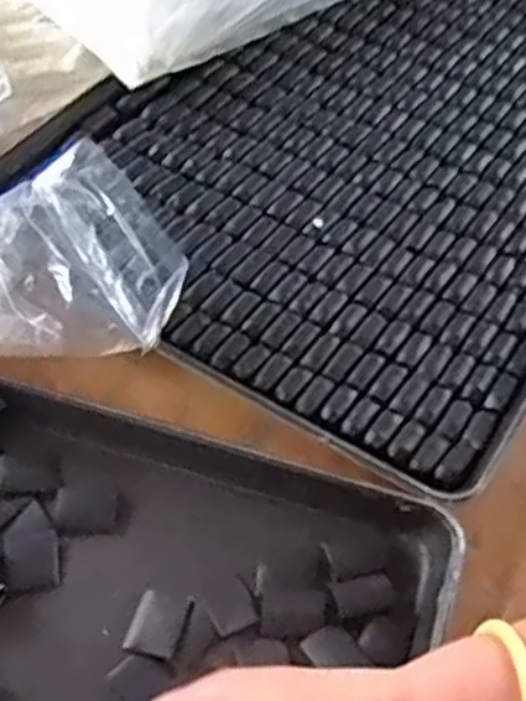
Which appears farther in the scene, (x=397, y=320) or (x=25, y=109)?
(x=25, y=109)

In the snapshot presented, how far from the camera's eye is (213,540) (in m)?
0.46

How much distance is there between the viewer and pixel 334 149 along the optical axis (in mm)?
645

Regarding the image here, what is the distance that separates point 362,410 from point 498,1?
0.47m

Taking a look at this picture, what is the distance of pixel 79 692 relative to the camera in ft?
1.33

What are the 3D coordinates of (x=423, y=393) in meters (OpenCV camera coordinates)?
(0.097, 0.026, 0.511)

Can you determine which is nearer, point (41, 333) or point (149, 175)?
point (41, 333)

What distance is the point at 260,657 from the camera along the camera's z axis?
0.41m

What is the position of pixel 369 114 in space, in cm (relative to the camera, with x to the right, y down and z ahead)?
(8.3, -18.2, 67.2)

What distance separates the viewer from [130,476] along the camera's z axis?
1.577 feet

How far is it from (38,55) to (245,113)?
0.18 metres

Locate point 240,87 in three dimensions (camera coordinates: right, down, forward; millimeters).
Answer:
(-17, -204, 685)

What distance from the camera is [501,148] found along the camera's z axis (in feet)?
2.15

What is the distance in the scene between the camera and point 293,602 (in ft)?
1.42

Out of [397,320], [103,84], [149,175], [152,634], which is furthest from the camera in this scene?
[103,84]

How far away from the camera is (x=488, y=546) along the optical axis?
1.521 ft

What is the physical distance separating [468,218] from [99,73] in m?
0.31

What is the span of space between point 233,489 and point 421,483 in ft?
0.34

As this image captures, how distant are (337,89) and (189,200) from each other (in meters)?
0.17

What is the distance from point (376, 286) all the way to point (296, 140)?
15.0 centimetres

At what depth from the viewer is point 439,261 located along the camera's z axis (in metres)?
0.58

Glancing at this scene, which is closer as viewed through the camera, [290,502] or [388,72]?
[290,502]

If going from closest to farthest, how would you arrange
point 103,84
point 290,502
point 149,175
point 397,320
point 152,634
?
1. point 152,634
2. point 290,502
3. point 397,320
4. point 149,175
5. point 103,84
